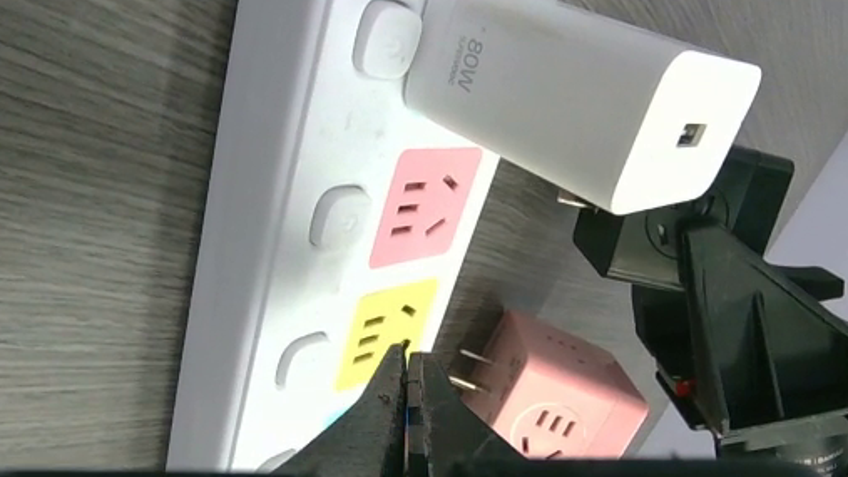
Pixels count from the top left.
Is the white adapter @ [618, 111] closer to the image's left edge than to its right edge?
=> no
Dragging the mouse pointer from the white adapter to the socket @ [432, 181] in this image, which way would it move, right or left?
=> left
